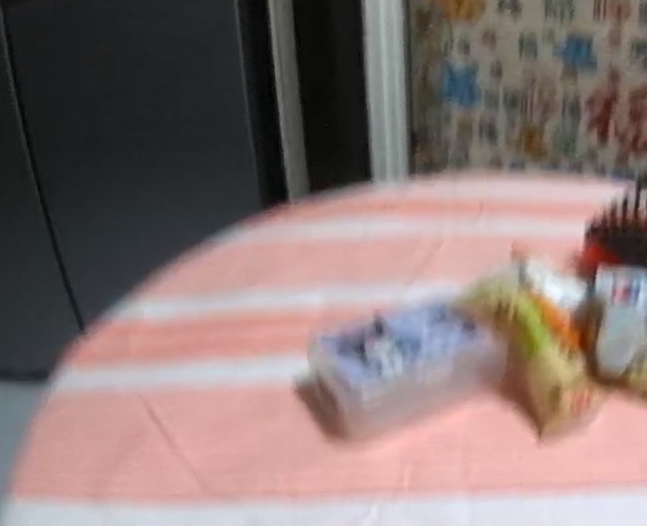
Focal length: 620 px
Q1. How far from point column 608, row 146 is point column 220, row 95 in mm? Leave out the unit.
A1. 580

Q2. What's the distance to point column 581, row 323 from the camera position in mm? Leave out the unit.
A2. 301

Q3. Now find how far point column 92, row 192 is from point column 190, row 165. Give it in mm. Leave out the unit.
A3. 237

Q4. does point column 190, row 165 sit further than 600 millimeters away from the lens
A4. Yes.

Q5. Which is nearest the camera out of point column 133, row 147 and point column 366, row 80?
A5. point column 366, row 80

Q6. Between point column 220, row 95 and point column 92, row 192, which is further from where the shot was taken?
A6. point column 92, row 192

